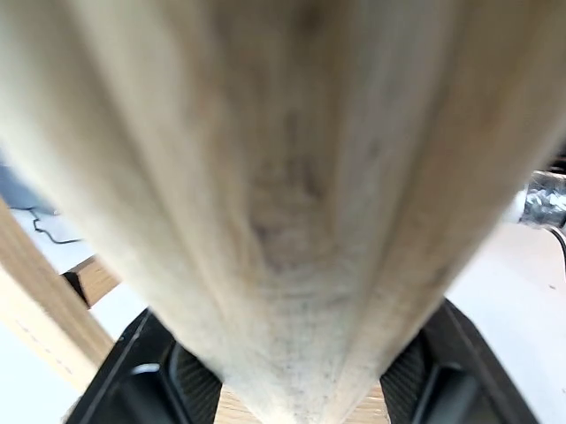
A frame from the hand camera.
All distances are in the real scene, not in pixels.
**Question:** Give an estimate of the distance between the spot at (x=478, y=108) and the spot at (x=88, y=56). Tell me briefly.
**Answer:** About 0.049 m, straight-line.

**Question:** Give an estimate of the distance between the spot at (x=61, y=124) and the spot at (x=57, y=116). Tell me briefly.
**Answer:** About 0.001 m, straight-line.

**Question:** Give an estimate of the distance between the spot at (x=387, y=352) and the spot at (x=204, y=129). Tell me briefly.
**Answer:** About 0.059 m, straight-line.

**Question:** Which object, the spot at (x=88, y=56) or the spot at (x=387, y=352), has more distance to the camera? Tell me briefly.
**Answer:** The spot at (x=387, y=352) is further.

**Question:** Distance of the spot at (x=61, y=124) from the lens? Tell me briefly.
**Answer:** It's 0.036 m away.

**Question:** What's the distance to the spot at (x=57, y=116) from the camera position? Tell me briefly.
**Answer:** Roughly 0.035 m.

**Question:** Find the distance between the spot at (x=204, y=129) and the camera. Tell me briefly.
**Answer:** About 0.034 m from the camera.

